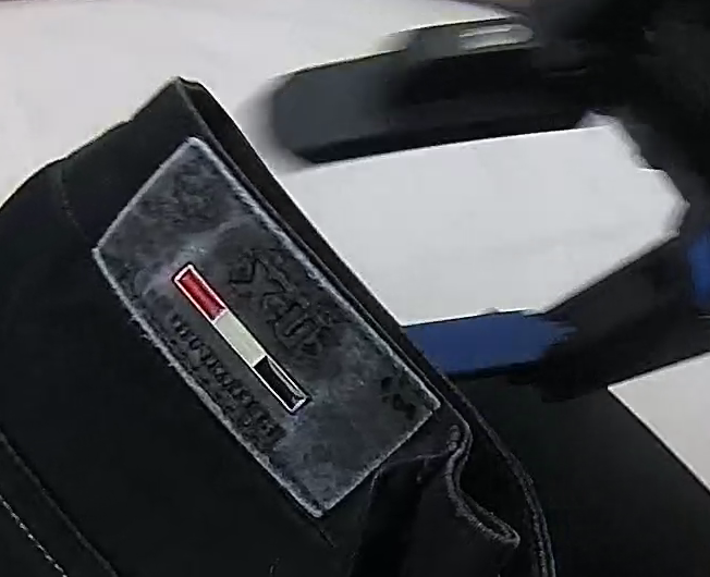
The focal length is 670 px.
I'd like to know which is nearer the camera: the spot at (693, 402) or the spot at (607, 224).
the spot at (693, 402)
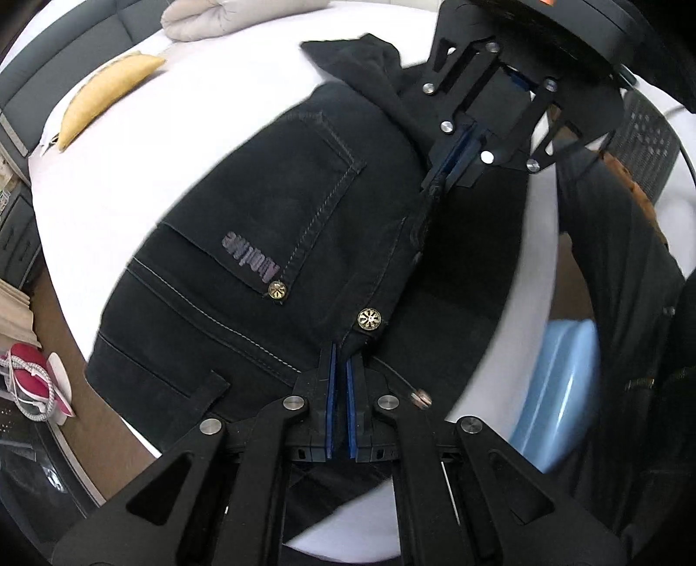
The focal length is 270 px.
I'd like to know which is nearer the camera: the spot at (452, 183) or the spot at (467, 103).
the spot at (467, 103)
